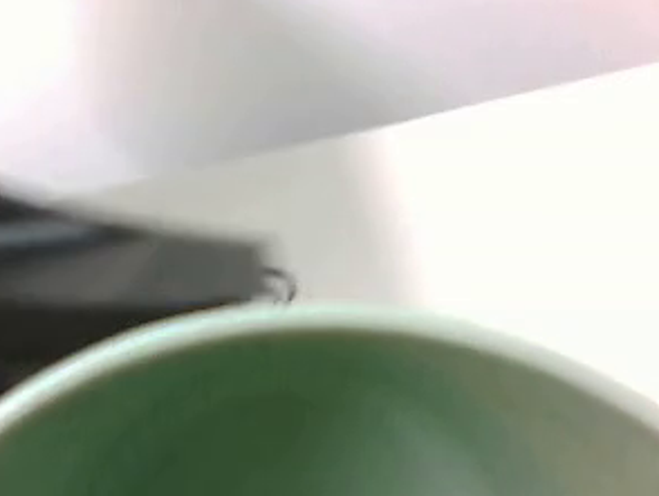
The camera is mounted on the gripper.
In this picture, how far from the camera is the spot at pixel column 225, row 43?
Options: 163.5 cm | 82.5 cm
82.5 cm
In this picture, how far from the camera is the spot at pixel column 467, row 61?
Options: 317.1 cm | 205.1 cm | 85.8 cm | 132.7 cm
85.8 cm
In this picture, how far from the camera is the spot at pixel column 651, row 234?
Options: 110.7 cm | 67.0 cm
67.0 cm
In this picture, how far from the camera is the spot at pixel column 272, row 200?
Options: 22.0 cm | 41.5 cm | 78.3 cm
78.3 cm
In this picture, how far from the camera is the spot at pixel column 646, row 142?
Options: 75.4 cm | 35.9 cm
75.4 cm
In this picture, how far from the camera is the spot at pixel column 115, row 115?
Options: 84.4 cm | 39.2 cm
84.4 cm
